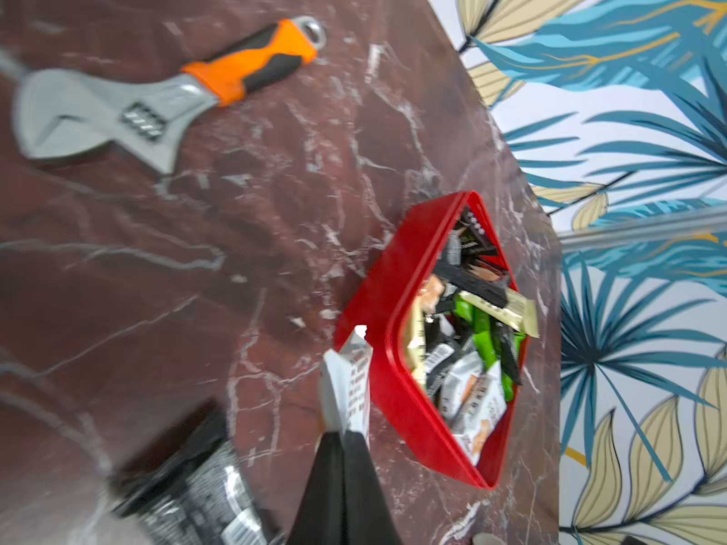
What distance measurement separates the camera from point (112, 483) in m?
0.13

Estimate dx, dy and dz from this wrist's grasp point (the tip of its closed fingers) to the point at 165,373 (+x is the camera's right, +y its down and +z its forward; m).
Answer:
(-0.092, -0.003, 0.051)

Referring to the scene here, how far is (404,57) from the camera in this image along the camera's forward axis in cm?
33.3

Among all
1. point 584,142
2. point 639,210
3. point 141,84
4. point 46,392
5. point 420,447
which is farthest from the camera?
point 639,210

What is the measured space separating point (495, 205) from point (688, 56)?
28.0cm

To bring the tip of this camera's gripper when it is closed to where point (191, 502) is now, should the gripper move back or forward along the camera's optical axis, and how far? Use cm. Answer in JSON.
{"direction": "forward", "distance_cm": 4.3}

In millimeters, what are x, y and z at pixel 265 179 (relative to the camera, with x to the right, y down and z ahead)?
(-66, -57, 197)

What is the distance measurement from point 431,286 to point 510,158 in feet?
1.33

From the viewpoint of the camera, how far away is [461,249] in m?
0.33

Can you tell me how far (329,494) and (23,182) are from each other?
0.531 feet

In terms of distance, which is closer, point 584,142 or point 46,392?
point 46,392

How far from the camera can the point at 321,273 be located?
0.736ft

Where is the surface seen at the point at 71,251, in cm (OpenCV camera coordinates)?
(-12.8, -0.9, 12.4)

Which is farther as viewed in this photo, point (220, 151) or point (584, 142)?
point (584, 142)

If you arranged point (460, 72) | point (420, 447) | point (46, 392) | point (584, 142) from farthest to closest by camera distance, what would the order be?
point (584, 142) → point (460, 72) → point (420, 447) → point (46, 392)

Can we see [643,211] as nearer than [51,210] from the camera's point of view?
No

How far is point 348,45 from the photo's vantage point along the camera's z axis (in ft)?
0.88

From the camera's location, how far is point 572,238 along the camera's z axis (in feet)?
2.55

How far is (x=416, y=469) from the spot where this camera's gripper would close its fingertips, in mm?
232

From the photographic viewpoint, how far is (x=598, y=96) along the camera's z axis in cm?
48.8

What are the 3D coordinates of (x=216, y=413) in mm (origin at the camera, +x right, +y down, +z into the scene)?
(-78, 70, 156)

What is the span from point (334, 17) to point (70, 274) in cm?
26.5

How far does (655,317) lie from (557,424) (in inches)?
11.02

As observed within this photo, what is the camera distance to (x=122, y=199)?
0.14m

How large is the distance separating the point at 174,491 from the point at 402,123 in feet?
1.07

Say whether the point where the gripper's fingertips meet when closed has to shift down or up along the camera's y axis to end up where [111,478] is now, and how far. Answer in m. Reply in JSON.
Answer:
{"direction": "down", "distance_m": 0.036}

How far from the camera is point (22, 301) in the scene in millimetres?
112
